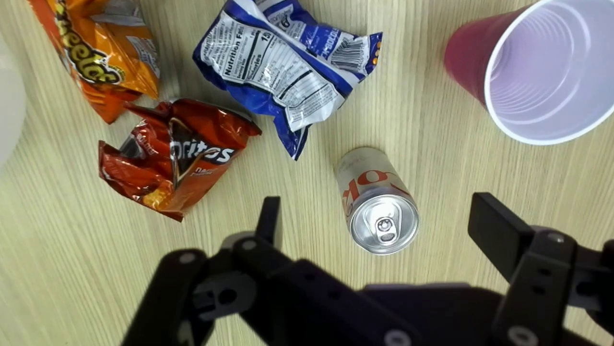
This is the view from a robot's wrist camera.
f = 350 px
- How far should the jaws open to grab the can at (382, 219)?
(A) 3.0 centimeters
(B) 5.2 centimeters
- (B)
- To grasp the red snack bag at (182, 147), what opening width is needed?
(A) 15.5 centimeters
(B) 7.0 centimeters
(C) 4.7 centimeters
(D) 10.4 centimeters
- (D)
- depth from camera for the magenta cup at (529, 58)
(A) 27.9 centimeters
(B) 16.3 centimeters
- (A)
